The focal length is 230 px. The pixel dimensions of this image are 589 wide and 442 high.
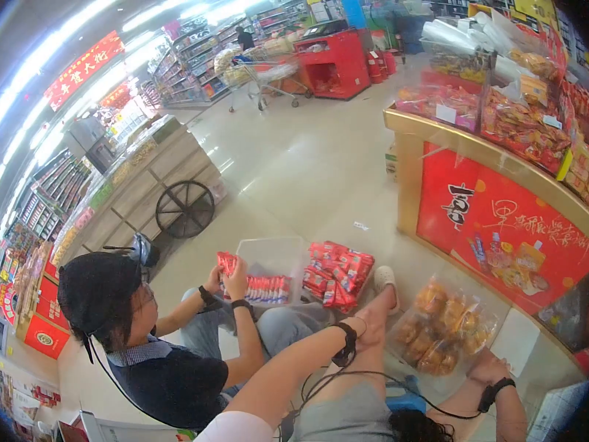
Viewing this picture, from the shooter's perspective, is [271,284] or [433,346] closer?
[433,346]

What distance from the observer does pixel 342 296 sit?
0.913m

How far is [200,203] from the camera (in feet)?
5.417

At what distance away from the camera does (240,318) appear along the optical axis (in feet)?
2.002

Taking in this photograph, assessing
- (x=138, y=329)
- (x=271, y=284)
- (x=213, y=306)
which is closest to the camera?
(x=138, y=329)

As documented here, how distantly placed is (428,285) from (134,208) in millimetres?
1718

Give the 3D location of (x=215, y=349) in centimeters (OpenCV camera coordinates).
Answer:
(-30.5, 50.3, 74.1)

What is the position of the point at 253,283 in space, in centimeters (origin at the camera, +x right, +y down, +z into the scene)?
(-18.0, 27.4, 96.2)

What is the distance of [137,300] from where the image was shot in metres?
0.329

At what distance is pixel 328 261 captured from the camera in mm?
1035

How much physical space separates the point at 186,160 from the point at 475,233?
173.7 cm

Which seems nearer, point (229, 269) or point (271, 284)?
point (229, 269)

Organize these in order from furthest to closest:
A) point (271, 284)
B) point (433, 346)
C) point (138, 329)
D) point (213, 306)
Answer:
point (271, 284), point (213, 306), point (433, 346), point (138, 329)

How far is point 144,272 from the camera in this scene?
1435mm

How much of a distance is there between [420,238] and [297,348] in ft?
3.084

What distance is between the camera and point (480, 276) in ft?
2.608

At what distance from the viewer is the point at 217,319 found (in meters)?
0.819

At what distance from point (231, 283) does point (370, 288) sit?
2.246ft

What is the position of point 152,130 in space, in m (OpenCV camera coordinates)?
(-1.041, -0.673, 1.325)

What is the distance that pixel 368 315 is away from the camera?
0.567m

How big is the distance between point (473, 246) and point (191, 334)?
1193mm

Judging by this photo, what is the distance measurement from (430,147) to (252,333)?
0.803m
